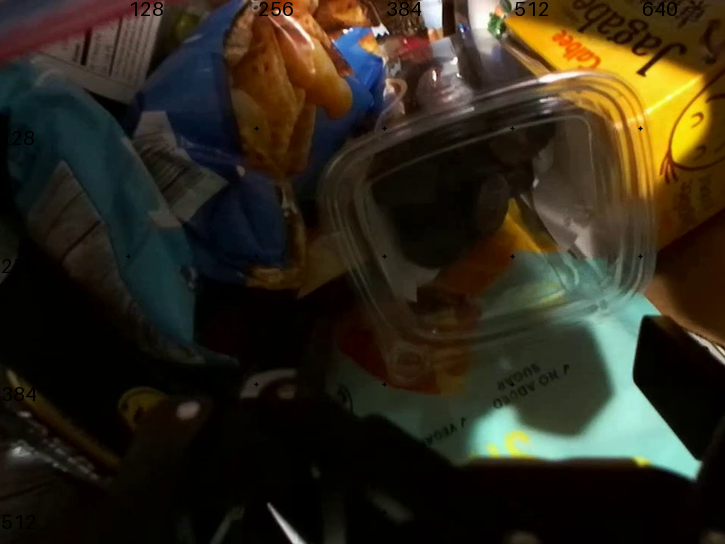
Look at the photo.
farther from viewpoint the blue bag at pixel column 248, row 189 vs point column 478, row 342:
point column 478, row 342
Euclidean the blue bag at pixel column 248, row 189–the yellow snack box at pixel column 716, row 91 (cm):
19.3
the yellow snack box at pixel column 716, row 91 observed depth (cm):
22.1
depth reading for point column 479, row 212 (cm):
26.9
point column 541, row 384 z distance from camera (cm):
24.5
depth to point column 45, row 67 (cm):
21.5
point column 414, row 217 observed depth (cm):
25.9
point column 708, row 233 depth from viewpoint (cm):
28.7
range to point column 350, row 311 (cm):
29.8
